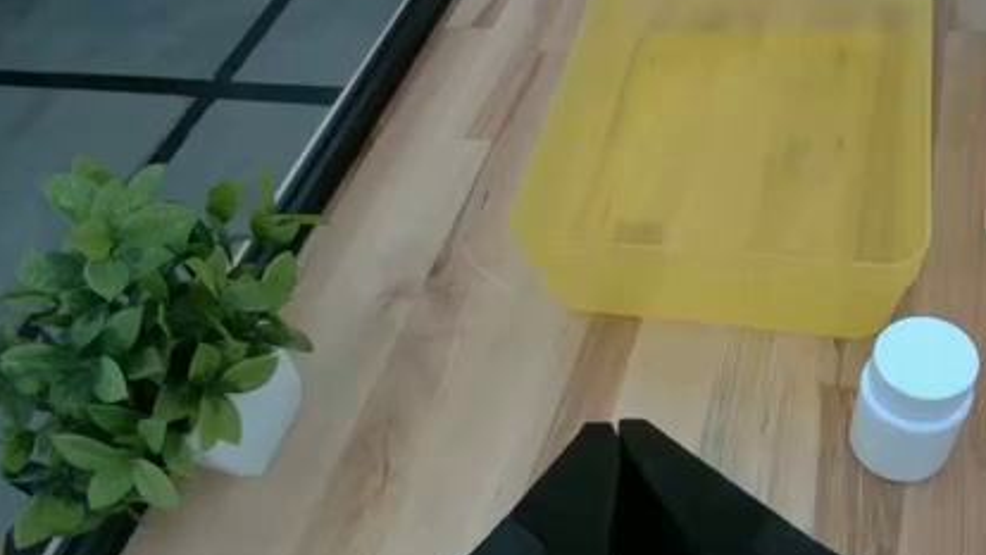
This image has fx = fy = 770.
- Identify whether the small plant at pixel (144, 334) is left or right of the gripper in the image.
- Left
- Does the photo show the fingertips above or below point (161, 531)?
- Above
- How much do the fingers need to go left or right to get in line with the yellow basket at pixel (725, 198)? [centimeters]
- Right by 8.5 cm
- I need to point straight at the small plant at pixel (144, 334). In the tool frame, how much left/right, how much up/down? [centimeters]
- Left by 18.2 cm; down by 5.9 cm
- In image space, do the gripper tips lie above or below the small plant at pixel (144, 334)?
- Below
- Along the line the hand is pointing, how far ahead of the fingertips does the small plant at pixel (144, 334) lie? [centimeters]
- Approximately 20.1 cm
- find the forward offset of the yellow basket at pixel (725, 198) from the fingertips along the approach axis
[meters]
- Approximately 0.335 m
